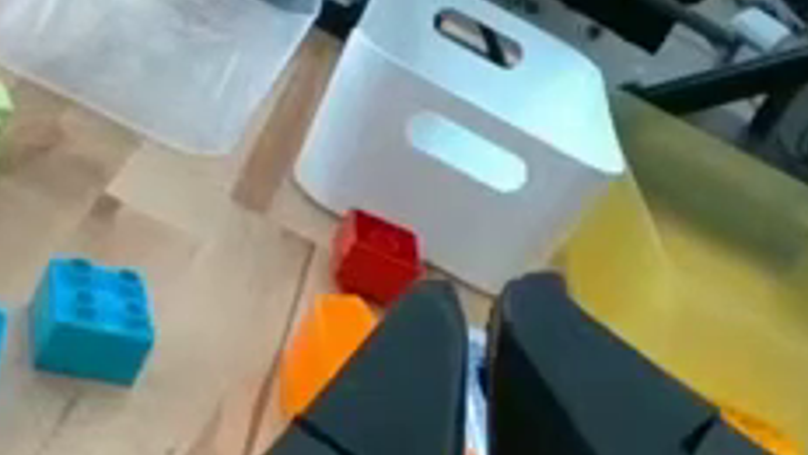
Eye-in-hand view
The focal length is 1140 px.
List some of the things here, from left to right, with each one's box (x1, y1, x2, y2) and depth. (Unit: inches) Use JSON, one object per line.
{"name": "blue toy block", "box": [31, 259, 154, 385], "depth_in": 13.3}
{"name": "red toy block", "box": [332, 210, 423, 304], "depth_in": 18.2}

